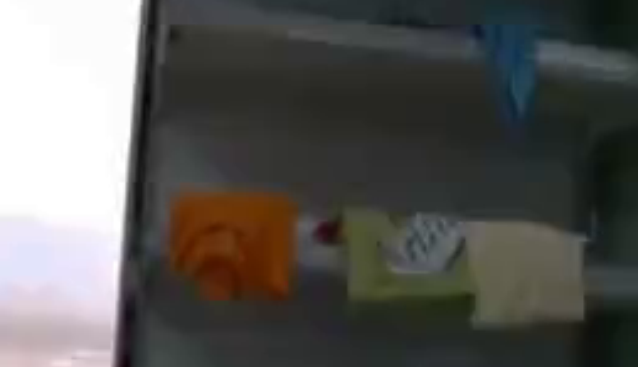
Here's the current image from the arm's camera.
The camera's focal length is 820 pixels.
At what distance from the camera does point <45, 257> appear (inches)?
64.4 inches.
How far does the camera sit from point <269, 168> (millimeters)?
1592 millimeters.
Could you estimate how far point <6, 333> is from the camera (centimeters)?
160.1 centimeters.
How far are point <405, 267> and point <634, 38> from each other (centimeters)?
77.0 centimeters.
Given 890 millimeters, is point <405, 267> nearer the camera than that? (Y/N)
N.
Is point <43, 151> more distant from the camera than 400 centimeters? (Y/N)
N.
